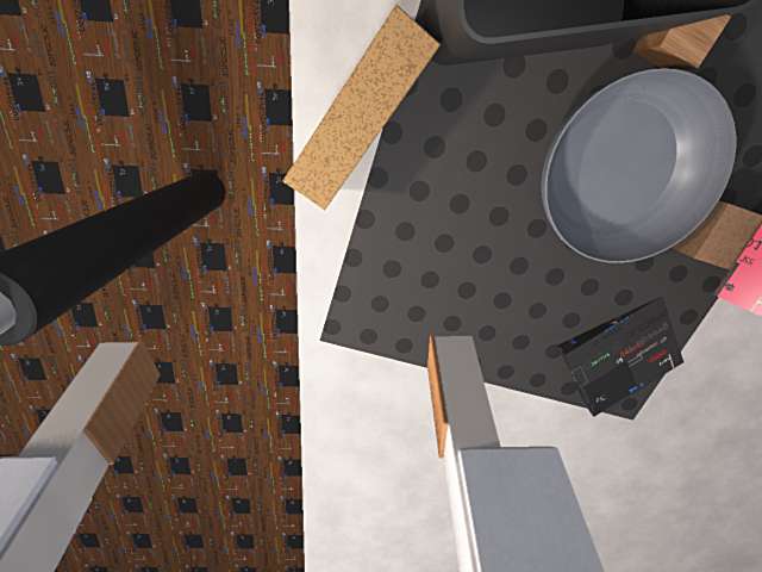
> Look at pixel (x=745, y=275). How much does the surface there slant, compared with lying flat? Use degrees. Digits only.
58
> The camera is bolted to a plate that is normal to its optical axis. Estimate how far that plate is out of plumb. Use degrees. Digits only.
66
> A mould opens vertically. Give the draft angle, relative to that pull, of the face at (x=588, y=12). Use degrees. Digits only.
90
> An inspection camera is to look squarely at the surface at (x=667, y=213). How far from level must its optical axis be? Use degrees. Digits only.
38
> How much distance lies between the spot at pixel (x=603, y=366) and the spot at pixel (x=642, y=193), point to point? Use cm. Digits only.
19.8
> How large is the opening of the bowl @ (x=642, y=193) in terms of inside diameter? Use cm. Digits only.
16.0
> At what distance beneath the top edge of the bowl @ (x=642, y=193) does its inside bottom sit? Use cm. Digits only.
4.0
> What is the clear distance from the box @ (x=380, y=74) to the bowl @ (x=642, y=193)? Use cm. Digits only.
12.6
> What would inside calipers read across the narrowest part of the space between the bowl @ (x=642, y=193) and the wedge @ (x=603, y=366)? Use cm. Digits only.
9.3
